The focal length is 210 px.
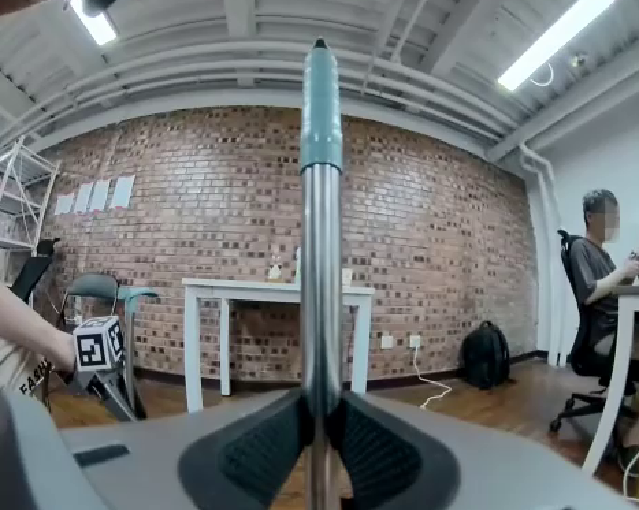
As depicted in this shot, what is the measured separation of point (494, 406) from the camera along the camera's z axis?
2.897 ft

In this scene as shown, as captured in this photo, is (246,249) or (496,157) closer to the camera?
(246,249)

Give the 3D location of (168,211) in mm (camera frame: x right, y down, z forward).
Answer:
(-1169, -370, 1413)

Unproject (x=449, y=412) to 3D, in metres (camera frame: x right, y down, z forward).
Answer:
(0.822, 0.959, 0.930)

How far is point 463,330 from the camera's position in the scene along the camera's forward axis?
60.84 inches

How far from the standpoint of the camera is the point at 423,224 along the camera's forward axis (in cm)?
168.1

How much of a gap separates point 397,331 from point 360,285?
0.472 metres

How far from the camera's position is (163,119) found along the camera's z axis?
1.575 metres

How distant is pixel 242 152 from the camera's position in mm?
1593

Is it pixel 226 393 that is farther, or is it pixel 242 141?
pixel 242 141

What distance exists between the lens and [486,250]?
176.4cm

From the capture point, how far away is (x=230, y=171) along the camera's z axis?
1543 mm

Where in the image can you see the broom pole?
(322, 278)

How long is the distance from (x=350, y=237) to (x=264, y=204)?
0.692 m

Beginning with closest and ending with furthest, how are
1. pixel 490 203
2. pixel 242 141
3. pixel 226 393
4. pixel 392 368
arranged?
1. pixel 226 393
2. pixel 392 368
3. pixel 242 141
4. pixel 490 203

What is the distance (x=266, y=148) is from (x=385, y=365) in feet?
6.514

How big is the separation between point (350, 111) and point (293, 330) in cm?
204.9

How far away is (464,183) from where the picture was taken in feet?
6.203
